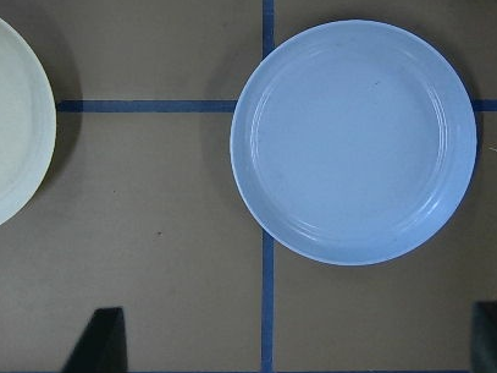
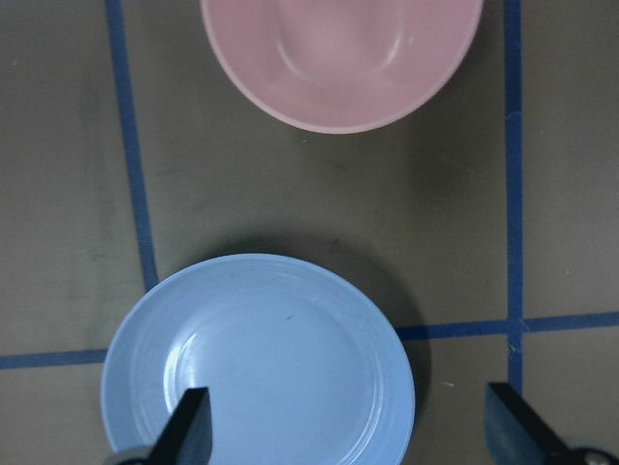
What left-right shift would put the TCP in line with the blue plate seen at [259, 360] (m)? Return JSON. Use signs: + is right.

{"right_m": -0.047}

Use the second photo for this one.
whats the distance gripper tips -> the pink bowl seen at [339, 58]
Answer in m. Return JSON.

{"result_m": 0.196}

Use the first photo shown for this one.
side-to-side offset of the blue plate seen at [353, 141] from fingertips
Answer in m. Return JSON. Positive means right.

{"right_m": 0.073}

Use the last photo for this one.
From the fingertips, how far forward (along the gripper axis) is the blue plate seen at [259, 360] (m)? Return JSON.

{"result_m": 0.139}

